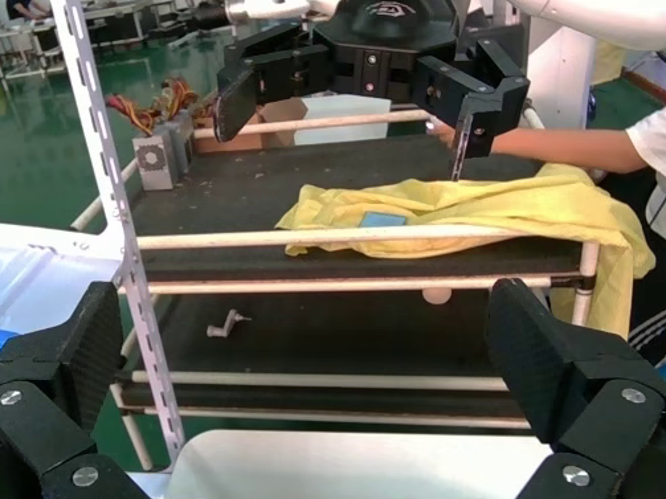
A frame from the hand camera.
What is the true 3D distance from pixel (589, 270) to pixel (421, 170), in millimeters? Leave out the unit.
529
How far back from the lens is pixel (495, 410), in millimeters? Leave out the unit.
1316
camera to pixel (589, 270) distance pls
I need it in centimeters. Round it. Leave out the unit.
109
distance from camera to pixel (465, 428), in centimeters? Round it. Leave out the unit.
133
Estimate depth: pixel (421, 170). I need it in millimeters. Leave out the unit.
1496
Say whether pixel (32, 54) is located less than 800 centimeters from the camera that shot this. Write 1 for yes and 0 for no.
1
